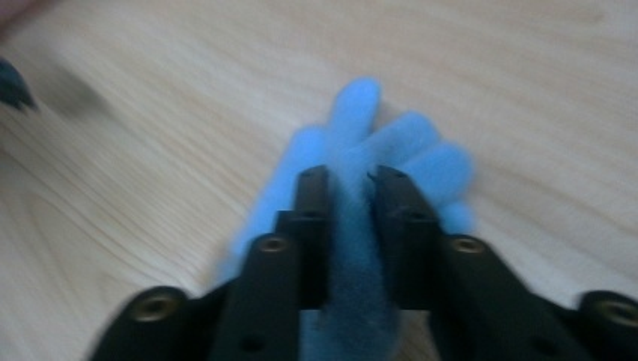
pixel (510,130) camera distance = 5.2 inches
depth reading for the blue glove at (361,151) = 4.2 inches
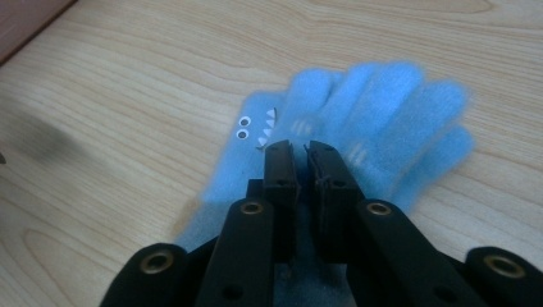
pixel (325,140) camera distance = 3.8 inches
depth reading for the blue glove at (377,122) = 3.8 inches
